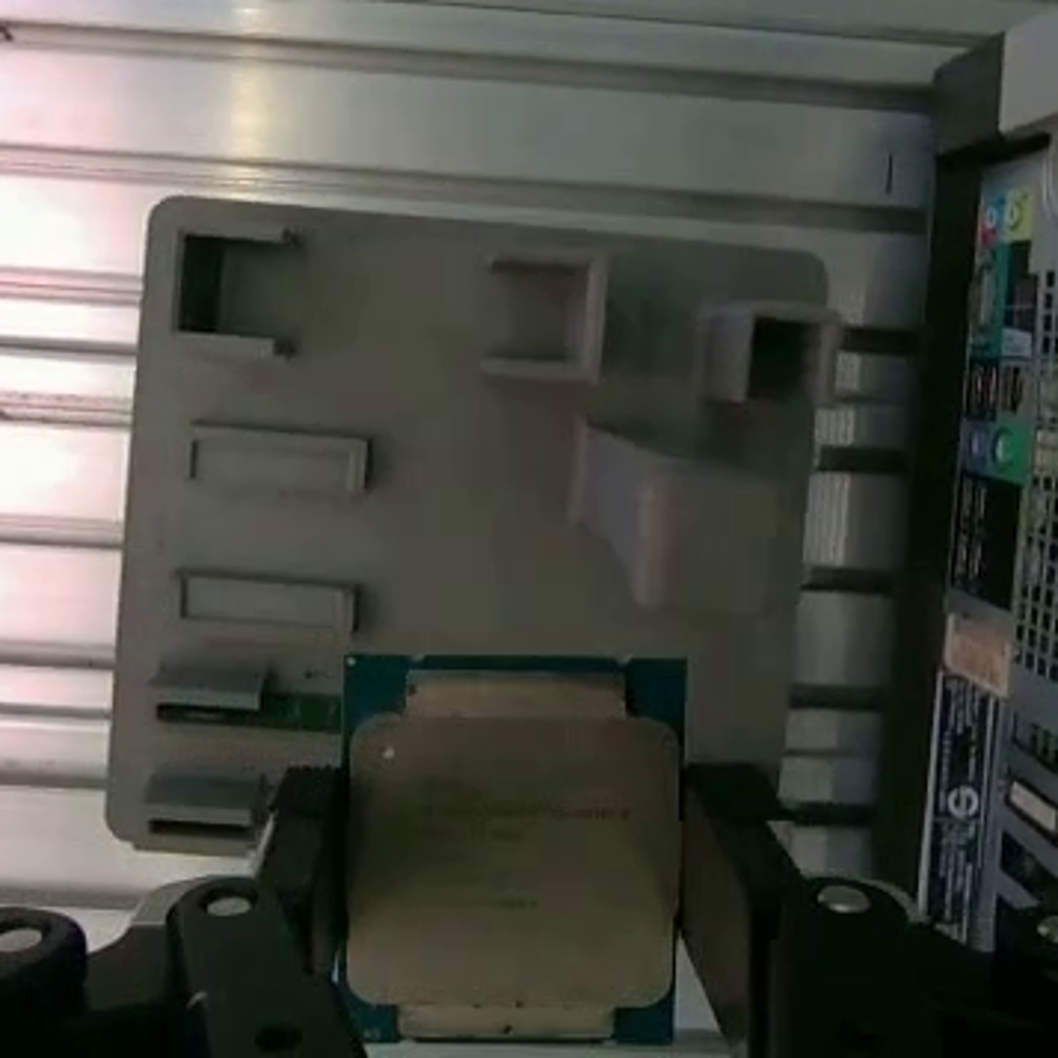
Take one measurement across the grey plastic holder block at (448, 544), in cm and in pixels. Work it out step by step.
True size ≈ 21.6 cm
Endpoints: (129, 519), (800, 572)
Apparent size = √((800 − 129)² + (572 − 519)²) = 673 px
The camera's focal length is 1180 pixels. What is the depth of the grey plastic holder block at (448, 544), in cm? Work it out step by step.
Depth = focal length × true size / apparent size = 1180 × 21.6 / 673 = 37.9 cm
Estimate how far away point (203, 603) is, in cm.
36.4
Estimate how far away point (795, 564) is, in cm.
38.1
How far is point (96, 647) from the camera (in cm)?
37.9
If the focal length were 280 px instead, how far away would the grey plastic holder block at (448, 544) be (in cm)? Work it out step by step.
Depth = focal length × true size / apparent size = 280 × 21.6 / 673 = 9.0 cm
